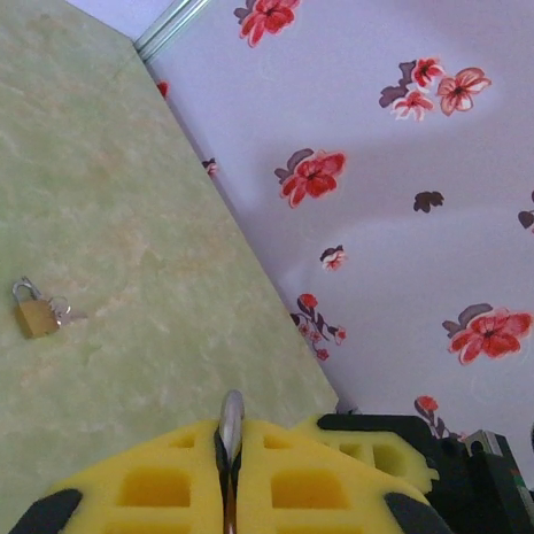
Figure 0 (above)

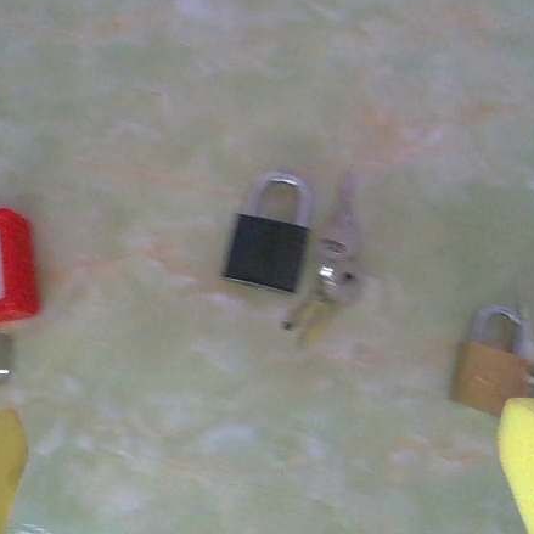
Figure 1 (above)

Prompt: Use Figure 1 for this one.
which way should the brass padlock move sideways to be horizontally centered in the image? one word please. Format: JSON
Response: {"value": "left"}

